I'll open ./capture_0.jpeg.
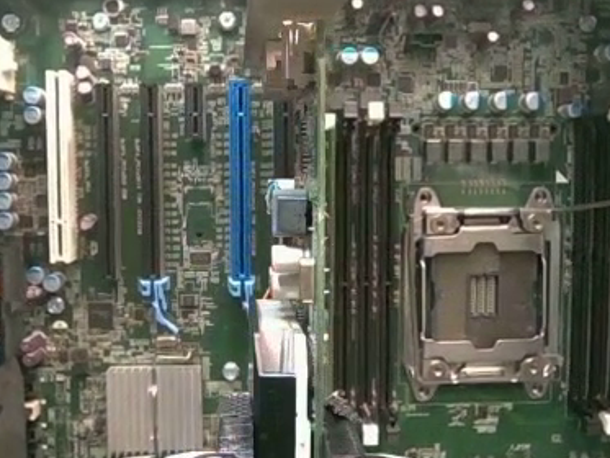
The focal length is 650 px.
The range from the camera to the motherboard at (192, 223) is 30.1 centimeters.
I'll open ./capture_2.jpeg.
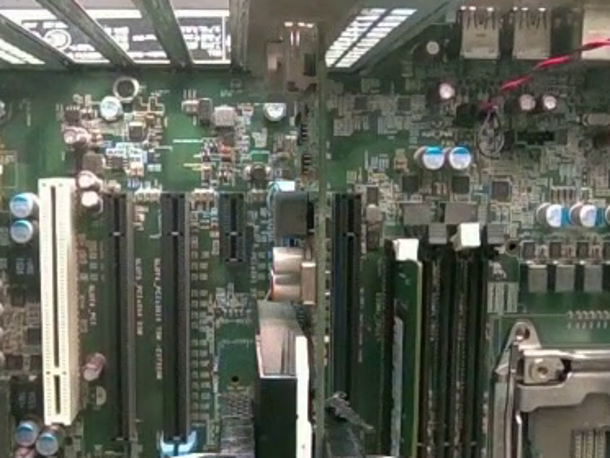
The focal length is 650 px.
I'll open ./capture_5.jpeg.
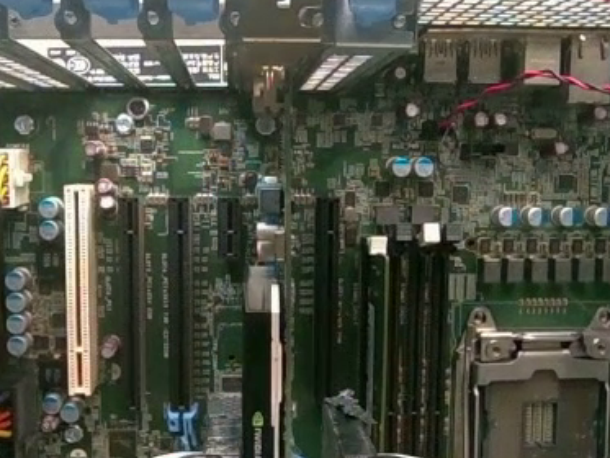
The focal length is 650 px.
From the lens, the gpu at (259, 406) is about 19.8 centimeters away.
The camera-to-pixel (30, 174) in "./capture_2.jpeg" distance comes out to 22.3 centimeters.
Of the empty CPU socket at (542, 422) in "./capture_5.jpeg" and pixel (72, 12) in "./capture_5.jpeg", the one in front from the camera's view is pixel (72, 12) in "./capture_5.jpeg".
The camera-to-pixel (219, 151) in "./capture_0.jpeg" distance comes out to 30.0 centimeters.
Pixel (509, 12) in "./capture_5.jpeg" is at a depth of 21.7 centimeters.
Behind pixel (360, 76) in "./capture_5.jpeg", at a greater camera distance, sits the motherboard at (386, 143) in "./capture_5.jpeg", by 4.6 centimeters.
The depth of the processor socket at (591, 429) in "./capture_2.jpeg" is 25.3 centimeters.
